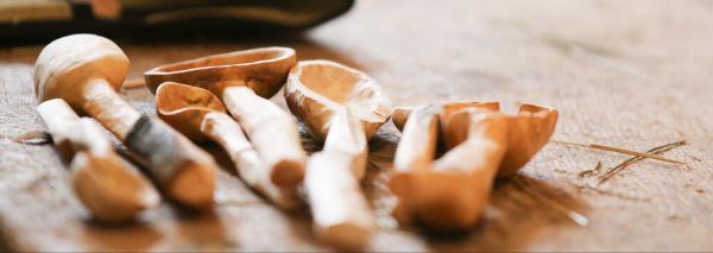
(1) Checking: how far is the spoon handle located at 155,146 from my camera right now?
Solution: The depth is 57.7 centimetres.
(2) What's the camera's distance to the wooden spoon located at 101,101?
Solution: That's 64.6 centimetres.
(3) Range to the surface at 680,190?
Solution: The camera is 64.6 centimetres from the surface at 680,190.
(4) What distance is there between the unfinished spoon blank located at 345,144 and the wooden spoon located at 101,101?
Solution: 15.7 centimetres
(5) what's the real distance the spoon handle located at 155,146 to the surface at 680,190
Solution: The distance is about 30.6 centimetres.
(6) Is the unfinished spoon blank located at 345,144 nearer than 100 centimetres to the camera or not? Reply YES or NO.
Solution: YES
(7) What's the distance to the surface at 676,198 from the camera position?
Solution: It's roughly 63.4 centimetres from the lens.
